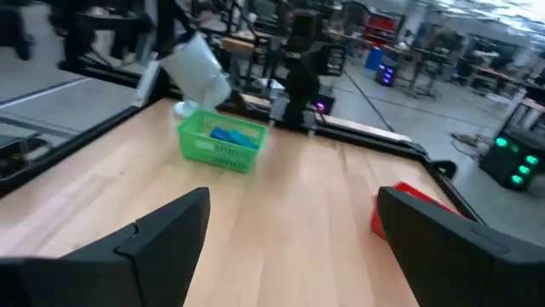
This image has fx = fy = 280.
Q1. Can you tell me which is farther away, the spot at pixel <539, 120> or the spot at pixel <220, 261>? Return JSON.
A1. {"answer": "spot at pixel <539, 120>"}

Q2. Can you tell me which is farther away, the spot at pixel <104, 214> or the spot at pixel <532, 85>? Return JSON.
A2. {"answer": "spot at pixel <532, 85>"}

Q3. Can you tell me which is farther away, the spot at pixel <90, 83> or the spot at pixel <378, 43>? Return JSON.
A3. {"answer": "spot at pixel <378, 43>"}

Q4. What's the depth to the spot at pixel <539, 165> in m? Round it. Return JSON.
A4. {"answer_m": 2.6}

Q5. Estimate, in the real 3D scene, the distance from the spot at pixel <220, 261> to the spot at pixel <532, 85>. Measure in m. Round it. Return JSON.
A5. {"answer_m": 4.1}

